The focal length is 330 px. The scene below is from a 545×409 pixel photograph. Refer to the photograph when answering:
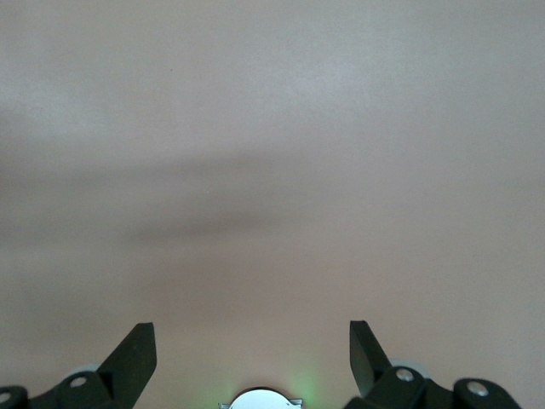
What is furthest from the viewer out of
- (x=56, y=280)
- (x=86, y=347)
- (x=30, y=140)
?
(x=86, y=347)

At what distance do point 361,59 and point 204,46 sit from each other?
25.8 cm

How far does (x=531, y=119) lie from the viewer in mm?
565

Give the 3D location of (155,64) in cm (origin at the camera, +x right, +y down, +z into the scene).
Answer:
(-19.8, -23.5, 54.3)

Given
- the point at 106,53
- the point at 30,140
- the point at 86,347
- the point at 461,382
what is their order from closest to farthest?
the point at 461,382
the point at 106,53
the point at 30,140
the point at 86,347

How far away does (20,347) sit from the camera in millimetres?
701

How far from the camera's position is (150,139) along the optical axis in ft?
1.896

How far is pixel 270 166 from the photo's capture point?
1.938 feet

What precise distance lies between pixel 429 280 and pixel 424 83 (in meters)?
0.375

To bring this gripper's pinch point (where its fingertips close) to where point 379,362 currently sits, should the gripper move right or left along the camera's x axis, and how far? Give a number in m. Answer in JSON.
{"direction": "right", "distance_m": 0.047}

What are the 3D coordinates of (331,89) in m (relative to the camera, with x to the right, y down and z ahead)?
(0.096, -0.196, 0.553)

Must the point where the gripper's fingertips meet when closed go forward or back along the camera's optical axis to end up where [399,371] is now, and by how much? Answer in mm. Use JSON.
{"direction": "back", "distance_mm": 59}

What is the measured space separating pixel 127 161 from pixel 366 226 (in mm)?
455

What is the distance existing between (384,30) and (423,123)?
167 mm

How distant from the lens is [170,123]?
0.570m

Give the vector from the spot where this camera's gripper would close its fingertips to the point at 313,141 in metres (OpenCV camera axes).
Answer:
(0.079, -0.172, 0.414)

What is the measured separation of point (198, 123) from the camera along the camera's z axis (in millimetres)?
570

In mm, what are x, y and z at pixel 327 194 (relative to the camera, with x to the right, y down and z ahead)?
(97, -20, 605)

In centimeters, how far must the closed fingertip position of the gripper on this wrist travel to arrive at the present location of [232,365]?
62.4

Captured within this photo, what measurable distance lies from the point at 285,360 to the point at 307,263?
0.235m

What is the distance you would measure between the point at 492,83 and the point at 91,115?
0.686 m

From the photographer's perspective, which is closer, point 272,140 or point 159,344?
point 272,140

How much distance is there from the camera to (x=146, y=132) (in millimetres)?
575

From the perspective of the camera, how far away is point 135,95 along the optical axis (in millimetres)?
557

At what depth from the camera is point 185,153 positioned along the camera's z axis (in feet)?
1.920

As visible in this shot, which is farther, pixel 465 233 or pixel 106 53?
pixel 465 233

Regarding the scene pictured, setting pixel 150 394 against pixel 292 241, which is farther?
pixel 150 394
